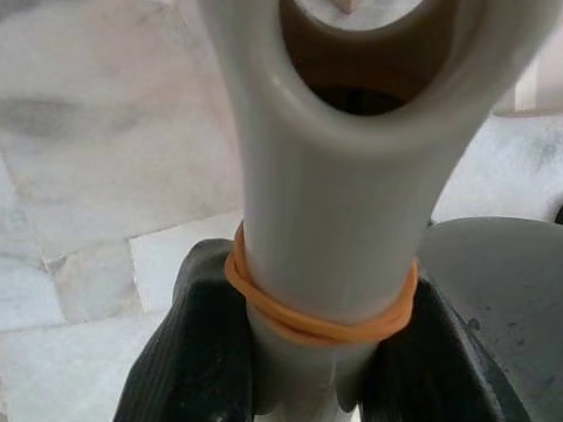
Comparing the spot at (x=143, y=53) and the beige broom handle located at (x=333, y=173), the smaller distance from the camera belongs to the beige broom handle located at (x=333, y=173).
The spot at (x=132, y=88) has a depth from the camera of 25.9 inches.
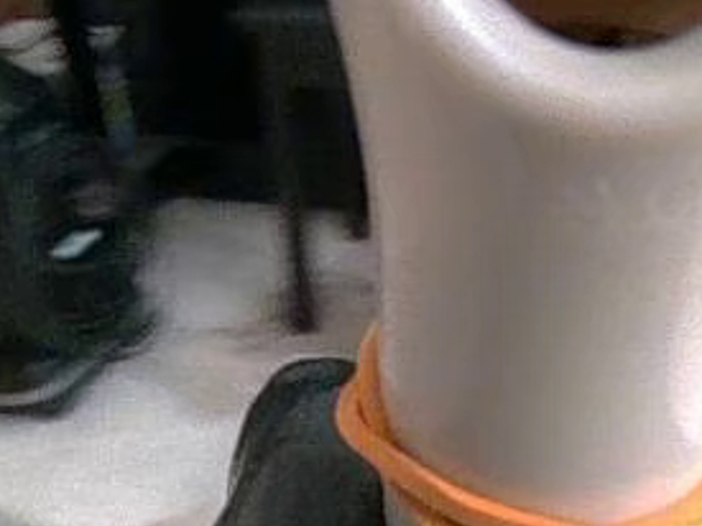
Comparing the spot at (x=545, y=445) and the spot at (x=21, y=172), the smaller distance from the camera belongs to the spot at (x=545, y=445).
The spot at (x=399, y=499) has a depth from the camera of 2.5 inches.
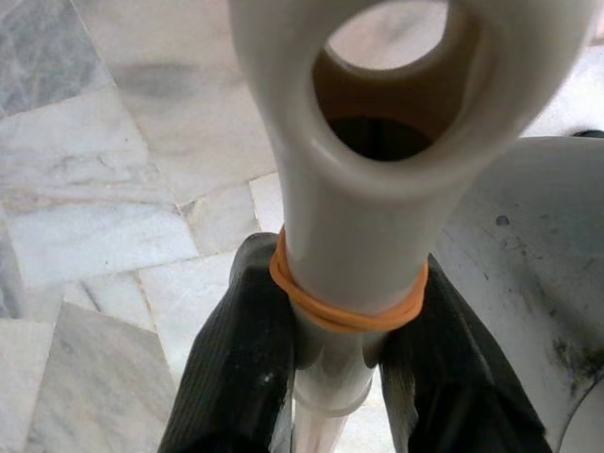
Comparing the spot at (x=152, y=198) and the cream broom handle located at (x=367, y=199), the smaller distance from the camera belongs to the cream broom handle located at (x=367, y=199).
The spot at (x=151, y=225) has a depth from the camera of 27.4 inches.
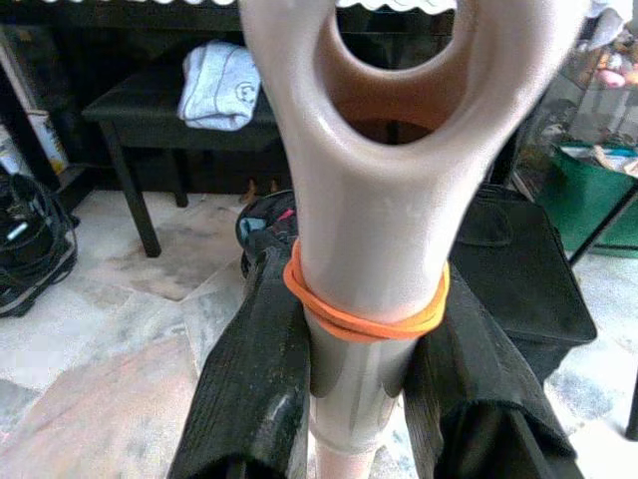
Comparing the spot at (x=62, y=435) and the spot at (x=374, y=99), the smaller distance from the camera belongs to the spot at (x=374, y=99).
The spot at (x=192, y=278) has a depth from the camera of 41.9 inches.
